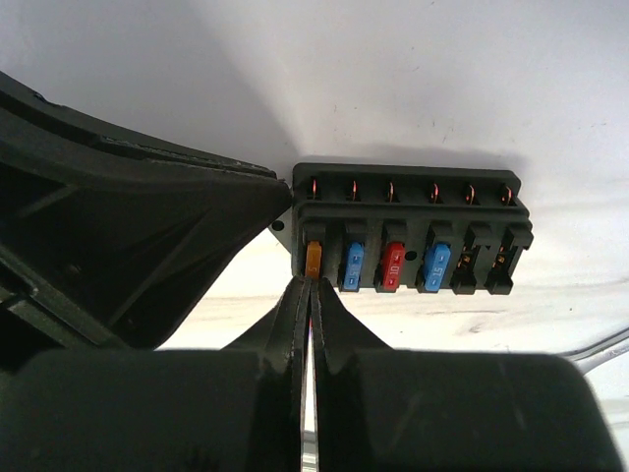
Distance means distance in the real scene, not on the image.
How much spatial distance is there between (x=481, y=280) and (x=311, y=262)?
0.229ft

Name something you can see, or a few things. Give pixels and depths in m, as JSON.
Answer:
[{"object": "fuse box", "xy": [408, 208], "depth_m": 0.146}, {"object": "orange fuse", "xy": [314, 259], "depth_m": 0.142}]

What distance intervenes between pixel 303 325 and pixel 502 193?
4.22 inches

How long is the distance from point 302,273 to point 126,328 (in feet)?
0.21

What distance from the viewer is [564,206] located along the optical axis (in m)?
0.17

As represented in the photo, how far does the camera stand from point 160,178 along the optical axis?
102mm

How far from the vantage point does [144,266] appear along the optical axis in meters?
0.11

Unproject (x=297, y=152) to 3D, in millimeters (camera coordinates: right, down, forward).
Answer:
(-8, -34, 156)

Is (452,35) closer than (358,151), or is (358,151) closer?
(452,35)

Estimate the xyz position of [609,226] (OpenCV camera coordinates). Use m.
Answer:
(0.139, -0.006, 0.181)

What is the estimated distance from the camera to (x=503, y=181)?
0.16 meters

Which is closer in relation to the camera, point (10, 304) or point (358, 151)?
point (10, 304)

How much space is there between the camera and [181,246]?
119 mm

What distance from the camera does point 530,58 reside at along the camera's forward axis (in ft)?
0.45

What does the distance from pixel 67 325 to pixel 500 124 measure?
0.16 meters

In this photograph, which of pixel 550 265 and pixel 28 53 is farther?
pixel 550 265

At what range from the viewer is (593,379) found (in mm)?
249

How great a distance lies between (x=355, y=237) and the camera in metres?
0.14
